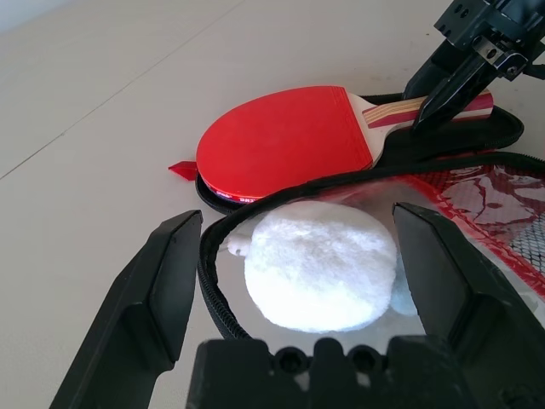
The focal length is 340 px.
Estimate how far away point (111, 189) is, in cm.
31.9
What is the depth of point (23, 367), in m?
0.212
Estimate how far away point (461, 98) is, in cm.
26.8
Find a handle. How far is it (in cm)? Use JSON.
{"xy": [404, 111], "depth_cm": 30.1}
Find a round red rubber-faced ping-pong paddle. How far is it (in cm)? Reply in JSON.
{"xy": [288, 138], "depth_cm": 30.5}
